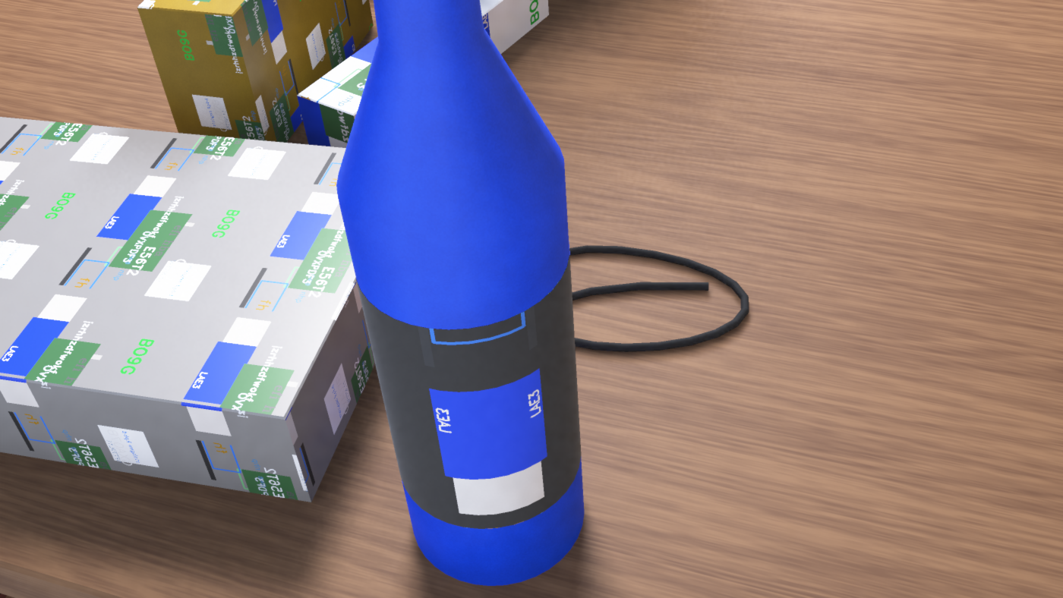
What depth would a depth sensor at the camera report for the box at column 247, row 59 (centimetres)?
=> 67.0 cm.
At what distance from the camera does the spot at pixel column 698, row 119 appear (centimetres)?
=> 72.1 cm.
Which is nearest the camera out of the spot at pixel column 540, row 308 and the spot at pixel column 248, row 276?
=> The spot at pixel column 540, row 308.
For this image, is the spot at pixel column 793, row 313 less than 30 cm away from the camera? True or false?
=> False.
Taking depth into account, what's the distance between the spot at pixel column 187, row 423 and the box at column 247, row 59 (centimetres)?
=> 25.6 cm.
